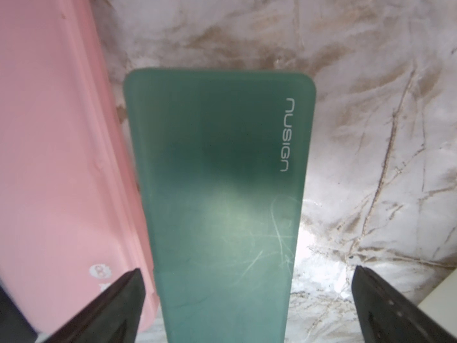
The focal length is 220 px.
Quick one: is the gripper right or left of the pink case at [40, 189] in the frame?

right

Which horizontal direction in the frame should the gripper slide to line up with the green case at [220, 126]?

left

gripper needs to back off from the pink case at [40, 189] — up or down in the frame?

down

To get to the pink case at [40, 189], what vertical direction in the photo does the green case at [220, 126] need to move in?

down

do the fingertips undershoot the pink case at [40, 189] when the gripper goes 0.2 inches forward?

yes

